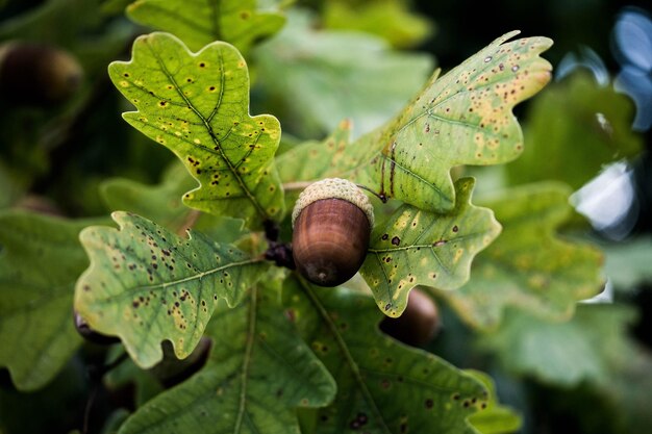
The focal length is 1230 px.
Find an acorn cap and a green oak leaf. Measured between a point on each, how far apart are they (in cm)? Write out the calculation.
Acorn cap: pixel (333, 193), depth ≈ 27.6 cm
Green oak leaf: pixel (444, 128), depth ≈ 27.2 cm
Offset in the image plane ≈ 2.8 cm
Depth offset = 27.6 - 27.2 = 0.4 cm
Distance = sqrt(offset in the image plane^2 + depth offset^2) = sqrt(2.8^2 + 0.4^2) = 2.8 cm
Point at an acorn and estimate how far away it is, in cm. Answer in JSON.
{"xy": [331, 231], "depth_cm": 26.5}
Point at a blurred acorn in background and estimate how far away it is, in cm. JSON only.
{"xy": [415, 321], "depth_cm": 34.2}
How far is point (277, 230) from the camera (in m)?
0.302
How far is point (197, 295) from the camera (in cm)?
26.6
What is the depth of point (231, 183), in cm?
29.1
